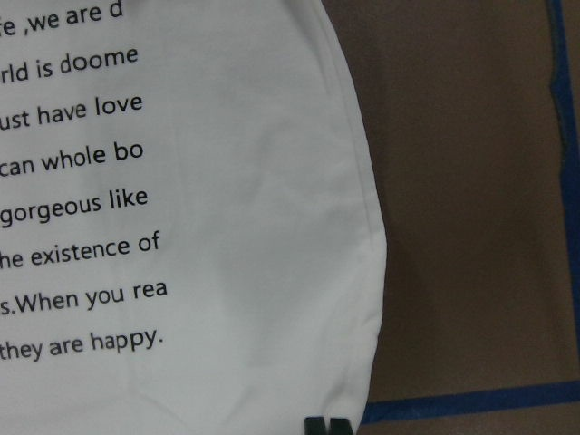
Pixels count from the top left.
the surface at 543,260 distance from the surface at 234,267 - 14.4 cm
the surface at 79,345 z distance from camera - 20.4 cm
the surface at 513,352 distance to camera - 19.6 cm
depth at the surface at 234,16 - 19.8 cm
camera range to the surface at 184,379 - 20.1 cm
the surface at 110,294 range from camera - 20.2 cm
the surface at 234,267 z-depth - 19.9 cm
3D distance between the surface at 234,16 and the surface at 513,352 - 20.5 cm
